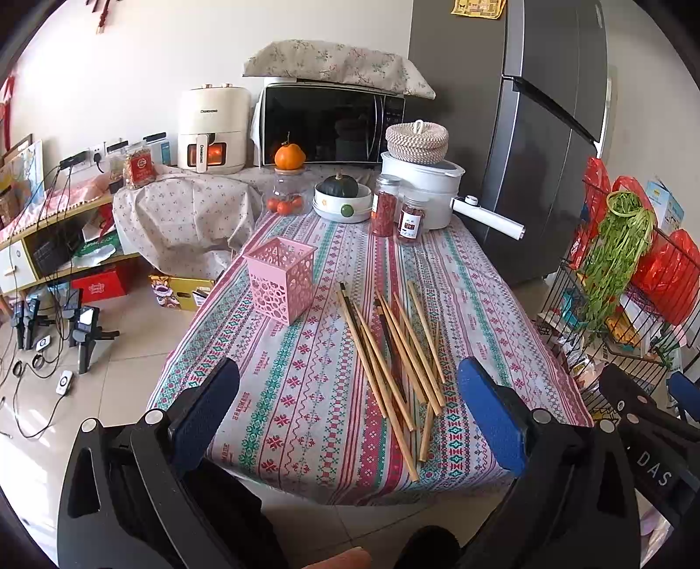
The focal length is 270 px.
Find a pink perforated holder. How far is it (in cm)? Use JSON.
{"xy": [282, 279], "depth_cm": 34.4}
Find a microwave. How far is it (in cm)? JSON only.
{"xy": [330, 126], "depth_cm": 72.1}
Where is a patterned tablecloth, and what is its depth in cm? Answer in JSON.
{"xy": [306, 394], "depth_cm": 30.0}
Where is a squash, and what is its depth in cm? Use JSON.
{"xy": [340, 185], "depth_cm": 67.5}
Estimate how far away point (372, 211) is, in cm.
64.2
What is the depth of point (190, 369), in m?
0.292
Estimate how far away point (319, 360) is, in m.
0.346
